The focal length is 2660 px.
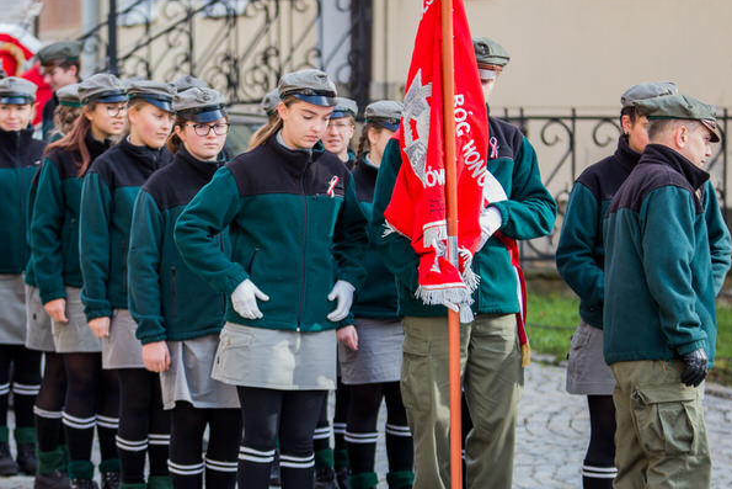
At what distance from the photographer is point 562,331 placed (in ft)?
61.8

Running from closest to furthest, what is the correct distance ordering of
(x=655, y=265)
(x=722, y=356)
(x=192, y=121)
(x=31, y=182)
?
(x=655, y=265) → (x=192, y=121) → (x=31, y=182) → (x=722, y=356)

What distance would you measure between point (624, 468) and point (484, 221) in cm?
105

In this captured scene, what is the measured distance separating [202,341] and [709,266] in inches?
94.4

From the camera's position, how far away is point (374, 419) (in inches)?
464

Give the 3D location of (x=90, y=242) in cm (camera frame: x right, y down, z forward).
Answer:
(-117, -1, 1131)

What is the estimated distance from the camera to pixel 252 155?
10.1 meters

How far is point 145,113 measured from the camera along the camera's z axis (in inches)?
450

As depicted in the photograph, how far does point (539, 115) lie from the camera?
77.5 ft

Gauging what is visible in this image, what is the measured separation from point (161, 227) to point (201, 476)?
1.02 meters

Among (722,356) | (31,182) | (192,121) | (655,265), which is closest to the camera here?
(655,265)

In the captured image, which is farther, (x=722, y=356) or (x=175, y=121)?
(x=722, y=356)

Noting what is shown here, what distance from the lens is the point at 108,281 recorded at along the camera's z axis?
11.4 metres

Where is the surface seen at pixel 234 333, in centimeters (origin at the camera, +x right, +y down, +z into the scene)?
(-49, 33, 993)

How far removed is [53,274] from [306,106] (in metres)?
2.56

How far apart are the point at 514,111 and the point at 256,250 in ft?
47.3

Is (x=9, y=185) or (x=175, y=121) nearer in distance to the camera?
(x=175, y=121)

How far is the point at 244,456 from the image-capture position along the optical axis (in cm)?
993

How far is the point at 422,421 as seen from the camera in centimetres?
990

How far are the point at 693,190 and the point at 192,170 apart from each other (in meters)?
2.61

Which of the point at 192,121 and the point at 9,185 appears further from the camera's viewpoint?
the point at 9,185

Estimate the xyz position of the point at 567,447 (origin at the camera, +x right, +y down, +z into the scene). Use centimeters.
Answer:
(106, 107, 1400)

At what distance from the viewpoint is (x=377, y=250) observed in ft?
33.2
